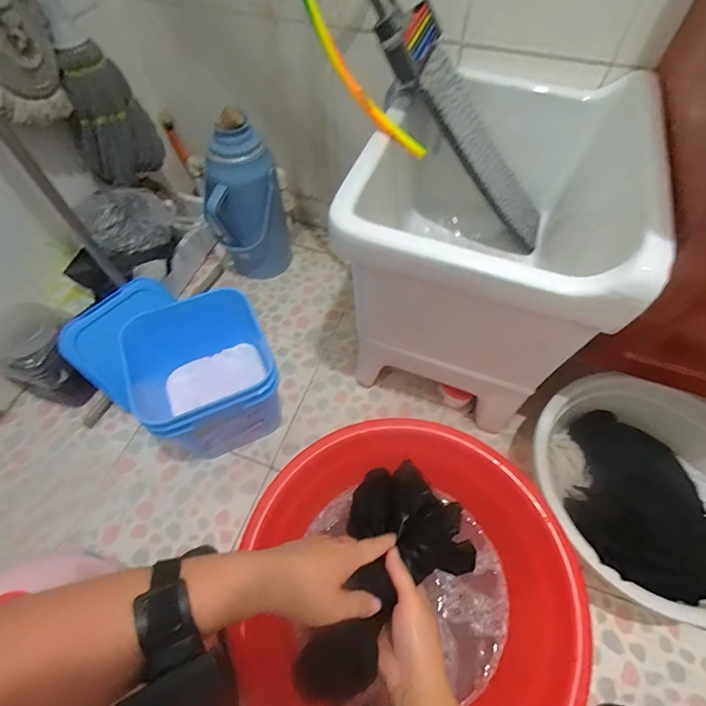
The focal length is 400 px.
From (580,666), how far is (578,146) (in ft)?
2.77

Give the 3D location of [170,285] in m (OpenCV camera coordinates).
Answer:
(-0.509, -0.188, 1.112)

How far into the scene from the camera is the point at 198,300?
77.6 centimetres

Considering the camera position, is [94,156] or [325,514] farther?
[94,156]

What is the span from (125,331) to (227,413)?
0.27 metres

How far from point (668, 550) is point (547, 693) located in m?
0.27

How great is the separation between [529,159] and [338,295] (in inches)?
21.19

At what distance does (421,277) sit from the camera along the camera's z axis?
0.57 meters

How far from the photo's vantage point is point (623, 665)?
64.7 cm

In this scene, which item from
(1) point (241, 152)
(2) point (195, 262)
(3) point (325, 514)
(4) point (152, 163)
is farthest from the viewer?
(2) point (195, 262)

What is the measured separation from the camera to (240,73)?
2.673 ft

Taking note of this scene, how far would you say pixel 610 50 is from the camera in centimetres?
66.4

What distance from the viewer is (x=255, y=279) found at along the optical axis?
1.14 metres

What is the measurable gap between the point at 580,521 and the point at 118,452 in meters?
0.92

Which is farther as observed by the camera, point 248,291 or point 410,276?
point 248,291

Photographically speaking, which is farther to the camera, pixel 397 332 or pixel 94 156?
pixel 94 156

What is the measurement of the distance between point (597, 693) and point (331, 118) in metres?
1.23

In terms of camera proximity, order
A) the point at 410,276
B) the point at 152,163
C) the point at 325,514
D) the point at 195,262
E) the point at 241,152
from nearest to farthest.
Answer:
the point at 410,276
the point at 325,514
the point at 241,152
the point at 152,163
the point at 195,262

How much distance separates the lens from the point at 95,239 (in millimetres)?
904

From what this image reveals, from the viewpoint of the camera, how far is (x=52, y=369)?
0.83m

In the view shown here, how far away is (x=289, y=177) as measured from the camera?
1090 millimetres

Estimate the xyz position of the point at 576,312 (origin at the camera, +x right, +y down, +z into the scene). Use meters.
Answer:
(0.260, -0.047, 0.464)

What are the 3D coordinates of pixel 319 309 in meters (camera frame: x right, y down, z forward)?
(-0.088, -0.116, 1.060)
